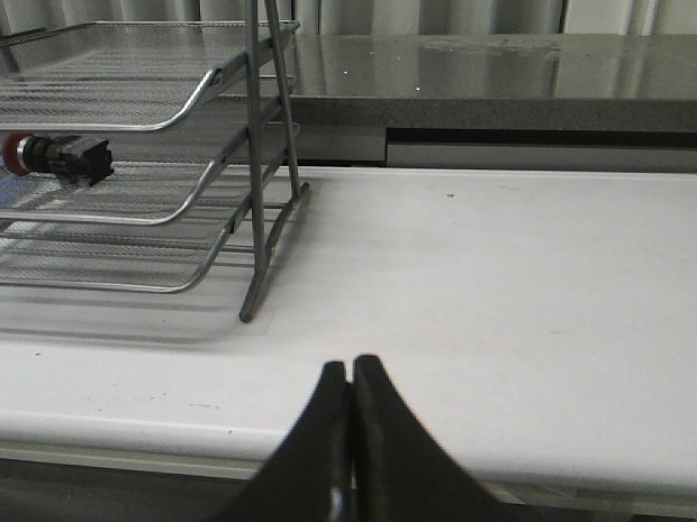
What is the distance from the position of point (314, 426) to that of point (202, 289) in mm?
418

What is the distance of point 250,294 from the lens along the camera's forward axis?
45.6 centimetres

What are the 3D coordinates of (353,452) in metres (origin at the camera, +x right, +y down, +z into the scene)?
(0.001, 0.030, 0.088)

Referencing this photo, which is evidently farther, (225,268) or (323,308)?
(225,268)

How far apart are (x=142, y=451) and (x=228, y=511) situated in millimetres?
326

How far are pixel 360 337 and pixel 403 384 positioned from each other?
0.192 feet

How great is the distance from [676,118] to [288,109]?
1.507ft

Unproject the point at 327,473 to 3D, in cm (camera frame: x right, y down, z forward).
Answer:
(-0.3, 2.7, 7.2)

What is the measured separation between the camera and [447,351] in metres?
0.41

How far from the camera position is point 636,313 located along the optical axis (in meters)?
0.45

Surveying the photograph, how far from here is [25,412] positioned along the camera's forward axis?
36.2 centimetres

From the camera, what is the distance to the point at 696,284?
1.583 ft

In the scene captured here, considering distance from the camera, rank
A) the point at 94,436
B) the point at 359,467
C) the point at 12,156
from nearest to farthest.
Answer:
the point at 359,467
the point at 94,436
the point at 12,156

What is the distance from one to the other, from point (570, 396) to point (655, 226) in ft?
0.98

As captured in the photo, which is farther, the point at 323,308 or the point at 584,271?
the point at 584,271

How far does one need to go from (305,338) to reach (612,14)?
41.28 inches

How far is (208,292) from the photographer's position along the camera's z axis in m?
0.48

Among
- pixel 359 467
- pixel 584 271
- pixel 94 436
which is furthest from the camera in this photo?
pixel 584 271

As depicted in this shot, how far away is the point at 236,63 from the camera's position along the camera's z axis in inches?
16.13

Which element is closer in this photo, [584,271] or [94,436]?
[94,436]

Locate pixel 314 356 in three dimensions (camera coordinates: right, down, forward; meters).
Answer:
(-0.025, 0.070, 0.405)

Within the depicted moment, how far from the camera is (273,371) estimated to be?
15.46 inches

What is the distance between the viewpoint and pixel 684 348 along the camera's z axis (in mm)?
408
